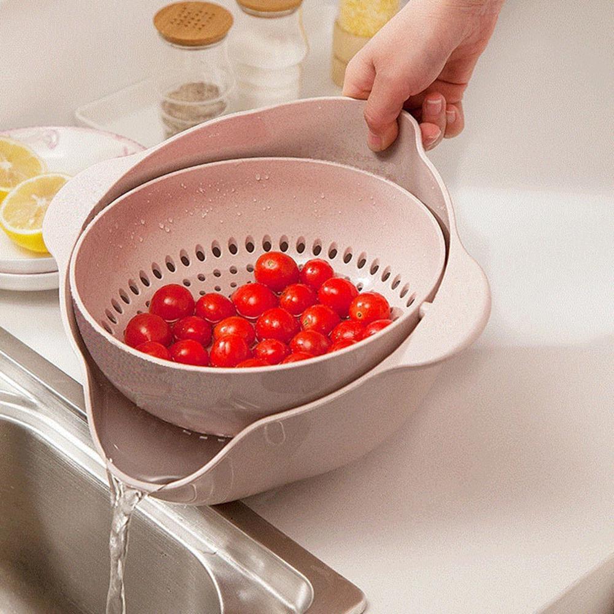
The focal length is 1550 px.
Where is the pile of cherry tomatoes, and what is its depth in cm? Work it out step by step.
Pixel: (260, 318)
Opposite edges: (124, 334), (387, 303)
Size in the image = √((387 - 124)² + (334 - 303)²) = 265 px
Actual size ≈ 16.5 cm
Distance from the camera = focal length · actual size / size in the image = 1550 · 16.5 / 265 = 96.5 cm
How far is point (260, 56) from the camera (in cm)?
126.6
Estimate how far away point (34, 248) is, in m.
1.084
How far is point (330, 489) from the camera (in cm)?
94.3
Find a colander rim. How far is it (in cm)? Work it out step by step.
Pixel: (268, 368)
Opposite edges: (72, 291), (446, 251)
Size in the image = √((446 - 72)² + (291 - 251)²) = 376 px
Actual size ≈ 20.6 cm
Distance from the camera = focal length · actual size / size in the image = 1550 · 20.6 / 376 = 84.9 cm
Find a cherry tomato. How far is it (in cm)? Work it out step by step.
Pixel: (147, 330)
Opposite edges: (123, 331), (170, 330)
Size in the image = √((170 - 123)² + (331 - 330)²) = 47 px
Actual size ≈ 2.8 cm
Distance from the camera = focal length · actual size / size in the image = 1550 · 2.8 / 47 = 92.3 cm
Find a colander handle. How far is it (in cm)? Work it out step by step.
Pixel: (450, 312)
Opposite edges: (422, 365), (477, 263)
Size in the image = √((477 - 422)² + (365 - 263)²) = 116 px
Actual size ≈ 6.1 cm
Distance from the camera = focal length · actual size / size in the image = 1550 · 6.1 / 116 = 81.5 cm
